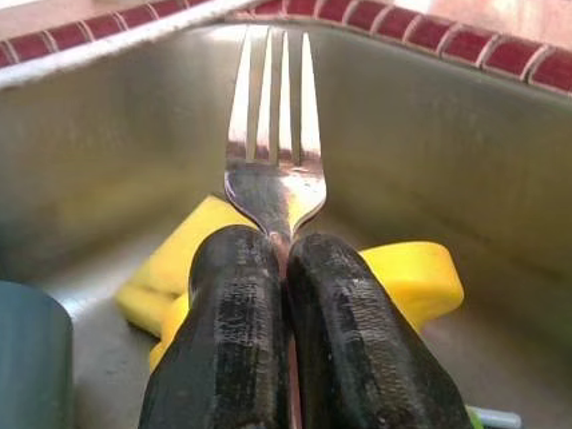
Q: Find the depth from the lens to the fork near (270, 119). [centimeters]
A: 13.3 centimeters
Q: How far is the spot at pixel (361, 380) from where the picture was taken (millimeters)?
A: 62 millimeters
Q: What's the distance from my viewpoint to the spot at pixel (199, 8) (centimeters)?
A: 26.9 centimeters
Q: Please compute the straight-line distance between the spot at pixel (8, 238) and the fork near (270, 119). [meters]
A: 0.189 meters
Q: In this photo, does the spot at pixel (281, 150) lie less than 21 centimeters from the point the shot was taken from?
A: yep
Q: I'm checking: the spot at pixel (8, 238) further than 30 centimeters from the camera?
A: nope
